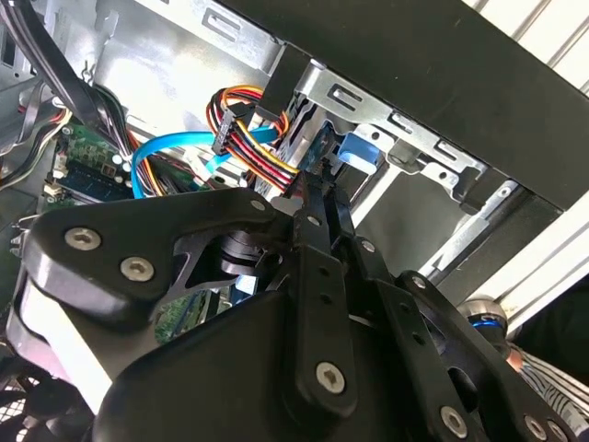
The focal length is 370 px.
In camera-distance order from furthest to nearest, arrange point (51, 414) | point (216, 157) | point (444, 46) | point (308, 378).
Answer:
point (51, 414) → point (216, 157) → point (444, 46) → point (308, 378)

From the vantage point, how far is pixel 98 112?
0.215m

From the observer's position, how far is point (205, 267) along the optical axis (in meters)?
0.105

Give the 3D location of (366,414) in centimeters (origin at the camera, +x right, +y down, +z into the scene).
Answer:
(1.4, 3.6, 6.7)

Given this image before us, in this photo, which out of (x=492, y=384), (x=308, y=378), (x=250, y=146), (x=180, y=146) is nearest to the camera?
(x=308, y=378)

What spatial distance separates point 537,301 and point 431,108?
0.409 m

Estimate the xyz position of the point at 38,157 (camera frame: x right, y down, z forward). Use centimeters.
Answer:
(-21.0, -5.1, 29.8)

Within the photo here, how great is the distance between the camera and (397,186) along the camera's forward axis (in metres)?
0.273

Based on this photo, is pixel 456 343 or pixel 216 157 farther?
pixel 216 157

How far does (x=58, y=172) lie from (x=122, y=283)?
0.273m

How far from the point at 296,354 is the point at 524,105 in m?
0.117

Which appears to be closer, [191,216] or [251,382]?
[251,382]

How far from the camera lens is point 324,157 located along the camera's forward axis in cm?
15.9

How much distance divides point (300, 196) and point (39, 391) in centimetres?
34.0

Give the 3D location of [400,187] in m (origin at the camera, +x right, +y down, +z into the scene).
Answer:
(0.079, -0.023, 0.268)

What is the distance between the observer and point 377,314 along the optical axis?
9.4 centimetres

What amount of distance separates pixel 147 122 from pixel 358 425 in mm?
301

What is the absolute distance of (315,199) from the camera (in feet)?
0.439

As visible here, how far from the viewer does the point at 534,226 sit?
151mm

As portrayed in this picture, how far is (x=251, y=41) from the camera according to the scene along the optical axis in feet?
0.383

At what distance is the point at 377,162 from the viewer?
0.527 ft

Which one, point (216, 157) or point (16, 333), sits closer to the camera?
point (16, 333)

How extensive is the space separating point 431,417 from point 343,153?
4.11 inches
